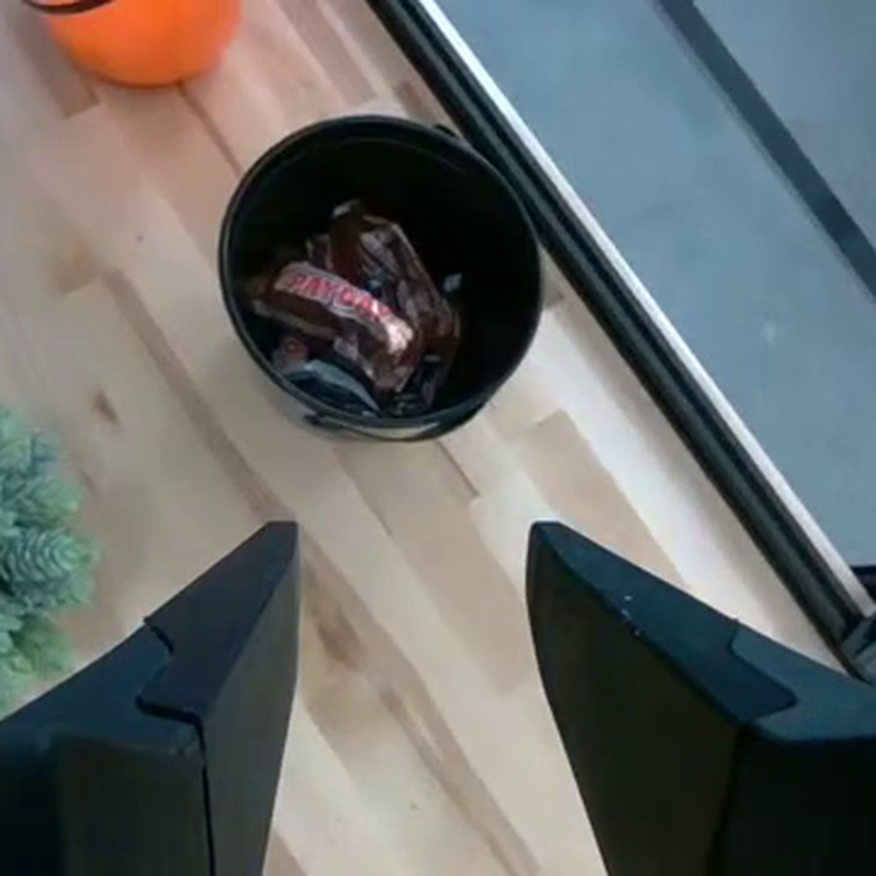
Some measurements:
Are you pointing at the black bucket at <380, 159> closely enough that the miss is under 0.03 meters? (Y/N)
N.

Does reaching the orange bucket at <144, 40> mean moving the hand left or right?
Left!

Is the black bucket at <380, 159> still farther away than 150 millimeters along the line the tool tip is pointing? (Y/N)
Y.

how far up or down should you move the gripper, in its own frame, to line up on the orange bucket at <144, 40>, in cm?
Up: 10.3 centimeters.

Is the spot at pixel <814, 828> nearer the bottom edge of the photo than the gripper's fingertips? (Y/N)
Y.

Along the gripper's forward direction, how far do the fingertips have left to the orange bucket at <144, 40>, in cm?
About 36.0 centimeters.

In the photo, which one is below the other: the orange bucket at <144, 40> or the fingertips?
The fingertips.

